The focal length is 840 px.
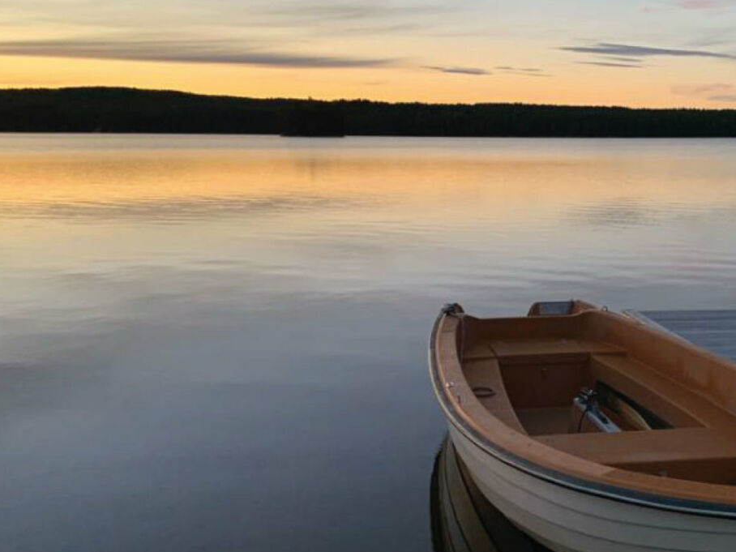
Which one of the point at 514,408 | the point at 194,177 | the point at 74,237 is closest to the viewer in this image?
the point at 514,408

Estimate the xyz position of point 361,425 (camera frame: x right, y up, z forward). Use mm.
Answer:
(-62, -1369, 7672)

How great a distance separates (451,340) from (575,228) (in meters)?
16.2

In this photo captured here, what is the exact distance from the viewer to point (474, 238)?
20106 mm

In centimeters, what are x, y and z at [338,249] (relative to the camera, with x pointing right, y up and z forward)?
(-64, 58, 1842)

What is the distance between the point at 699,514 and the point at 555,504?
76 centimetres

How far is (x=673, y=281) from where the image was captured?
576 inches

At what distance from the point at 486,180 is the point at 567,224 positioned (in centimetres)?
1883

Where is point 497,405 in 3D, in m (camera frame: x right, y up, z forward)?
(0.89, -0.89, 5.76)

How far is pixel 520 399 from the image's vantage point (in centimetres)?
683

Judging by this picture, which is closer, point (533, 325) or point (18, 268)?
point (533, 325)

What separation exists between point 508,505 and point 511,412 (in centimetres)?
97

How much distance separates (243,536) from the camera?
5570 mm

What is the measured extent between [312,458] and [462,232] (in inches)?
587

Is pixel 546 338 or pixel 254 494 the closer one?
pixel 254 494

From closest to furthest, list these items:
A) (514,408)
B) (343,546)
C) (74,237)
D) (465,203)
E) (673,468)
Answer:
1. (673,468)
2. (343,546)
3. (514,408)
4. (74,237)
5. (465,203)

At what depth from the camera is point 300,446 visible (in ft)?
23.6

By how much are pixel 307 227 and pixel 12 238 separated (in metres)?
7.12

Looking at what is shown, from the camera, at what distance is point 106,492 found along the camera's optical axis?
242 inches

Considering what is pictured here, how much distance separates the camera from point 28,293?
1336 cm

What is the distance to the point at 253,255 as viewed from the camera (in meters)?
17.5

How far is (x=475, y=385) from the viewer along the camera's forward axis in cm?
623

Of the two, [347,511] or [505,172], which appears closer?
[347,511]
